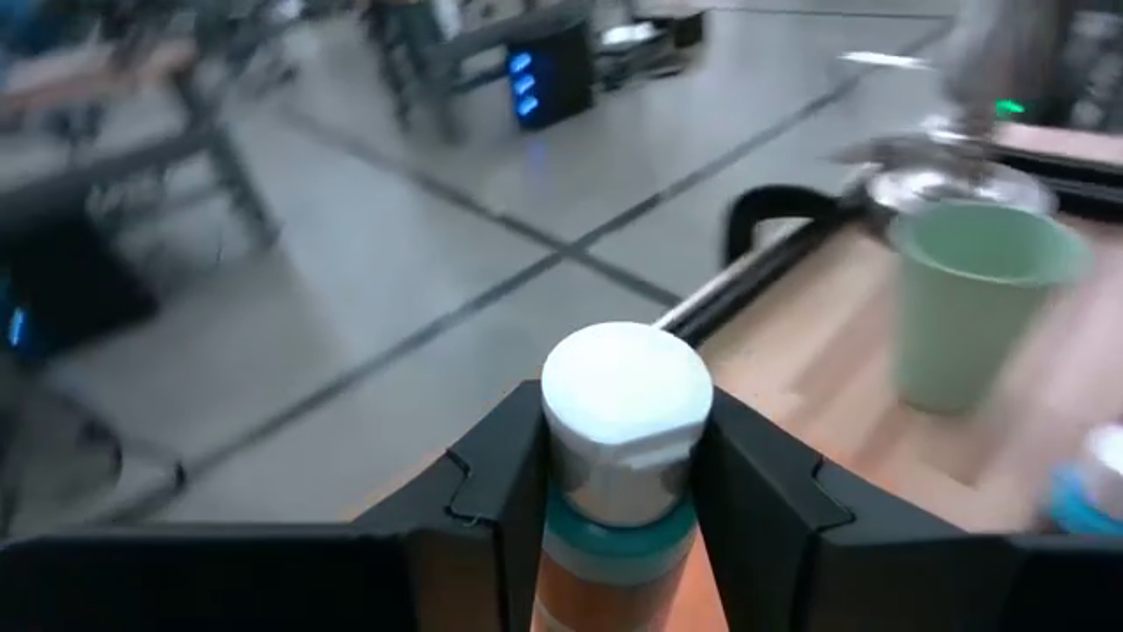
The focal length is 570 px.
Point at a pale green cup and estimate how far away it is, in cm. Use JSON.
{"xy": [988, 255], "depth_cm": 32.7}
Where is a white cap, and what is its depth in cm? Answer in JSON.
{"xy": [625, 376], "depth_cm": 8.9}
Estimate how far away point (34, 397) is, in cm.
125.1
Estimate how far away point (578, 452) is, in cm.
8.3
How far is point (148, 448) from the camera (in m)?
1.699
